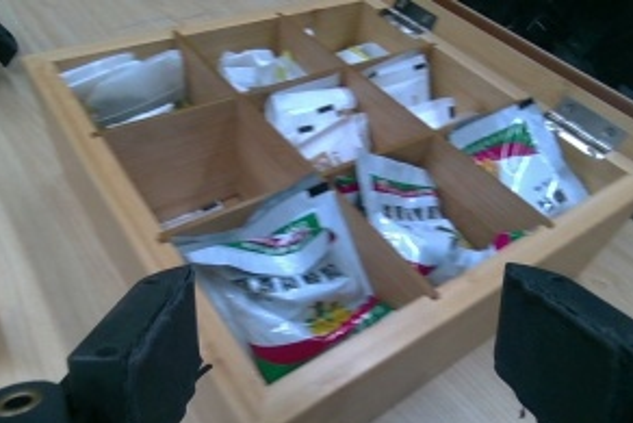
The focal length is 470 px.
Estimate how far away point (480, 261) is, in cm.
19.4
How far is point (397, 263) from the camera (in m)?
0.175
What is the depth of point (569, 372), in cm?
7.6
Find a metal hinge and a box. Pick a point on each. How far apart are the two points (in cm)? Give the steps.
Metal hinge: pixel (579, 126), depth: about 24.9 cm
Box: pixel (152, 168), depth: about 23.1 cm
Difference in the image plane: about 22.2 cm
Depth difference = 24.9 - 23.1 = 1.8 cm
Distance = sqrt(difference in the image plane^2 + depth difference^2) = sqrt(22.2^2 + 1.8^2) = 22.3 cm
